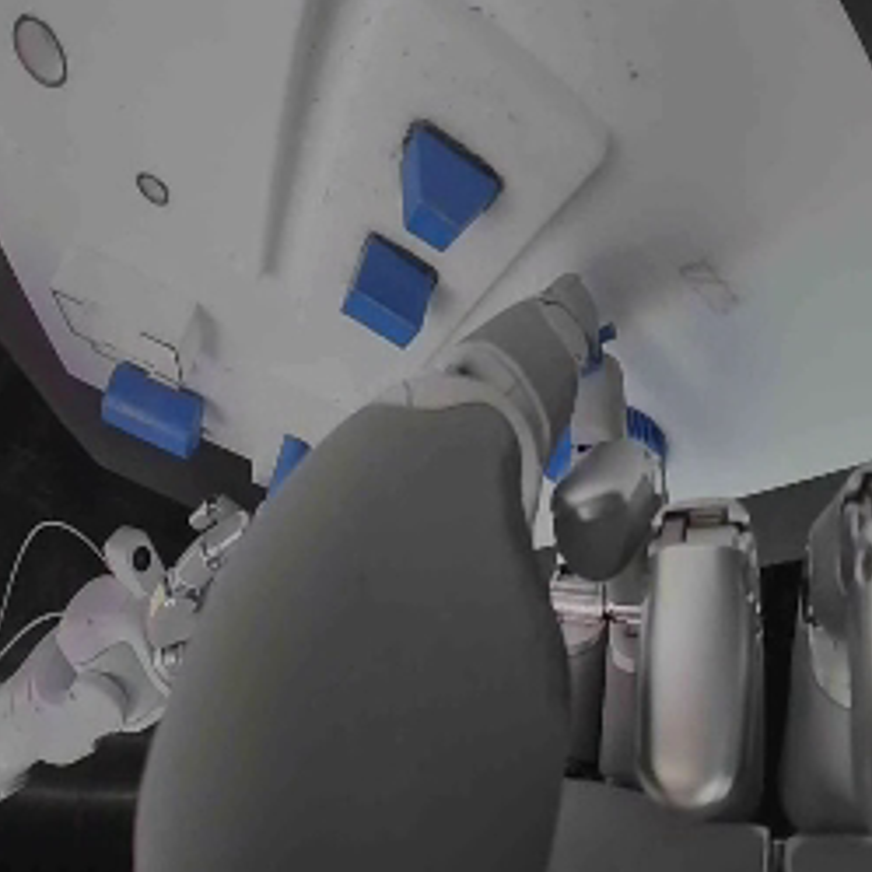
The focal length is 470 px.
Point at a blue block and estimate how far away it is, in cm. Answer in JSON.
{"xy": [446, 183], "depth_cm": 9.2}
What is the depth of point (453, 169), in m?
0.09
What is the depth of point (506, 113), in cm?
8.6
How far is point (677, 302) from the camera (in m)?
0.13
